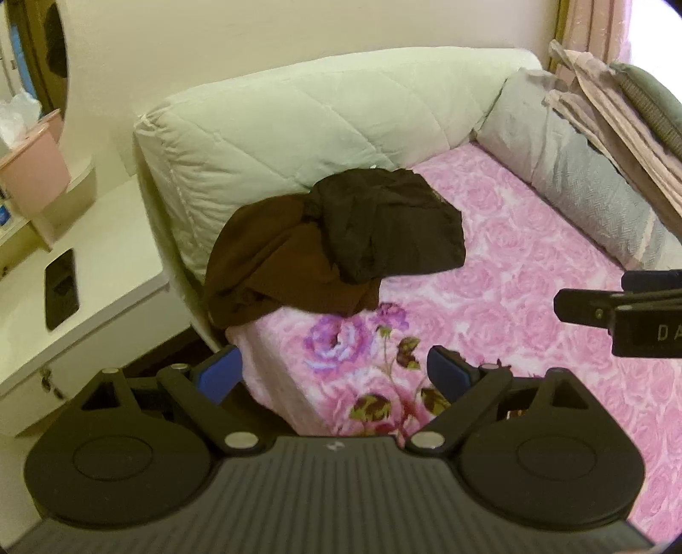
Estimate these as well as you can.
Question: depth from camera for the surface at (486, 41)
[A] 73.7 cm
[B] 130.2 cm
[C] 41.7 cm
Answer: [A] 73.7 cm

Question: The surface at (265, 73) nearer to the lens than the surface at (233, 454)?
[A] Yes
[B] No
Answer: [B] No

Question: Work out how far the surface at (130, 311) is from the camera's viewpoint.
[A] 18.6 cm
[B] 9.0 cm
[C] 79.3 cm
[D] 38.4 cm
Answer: [D] 38.4 cm

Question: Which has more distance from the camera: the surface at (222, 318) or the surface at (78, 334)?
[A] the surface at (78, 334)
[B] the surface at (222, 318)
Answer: [B] the surface at (222, 318)

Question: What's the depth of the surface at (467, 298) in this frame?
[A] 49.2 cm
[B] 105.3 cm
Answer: [A] 49.2 cm

